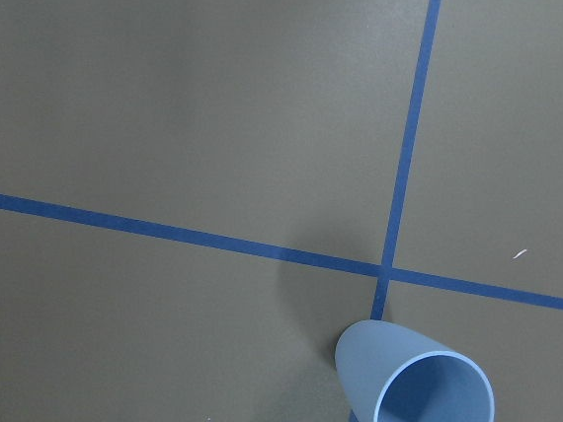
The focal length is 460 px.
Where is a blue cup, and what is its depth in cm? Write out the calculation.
Location: (423, 386)
Opposite edges: (338, 371), (482, 371)
Apparent size = 482 - 338 = 144 px
Actual size ≈ 9.7 cm
Distance from the camera = focal length × actual size / apparent size = 460 × 9.7 / 144 = 31.0 cm
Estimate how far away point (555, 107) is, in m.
0.40
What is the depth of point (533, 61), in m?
0.39
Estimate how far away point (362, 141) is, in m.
0.36
